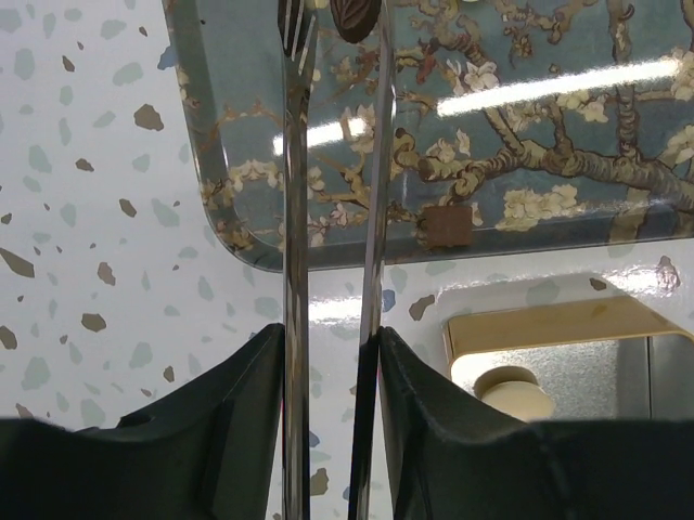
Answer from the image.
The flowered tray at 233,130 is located 15.3 cm from the end effector's fingertips.
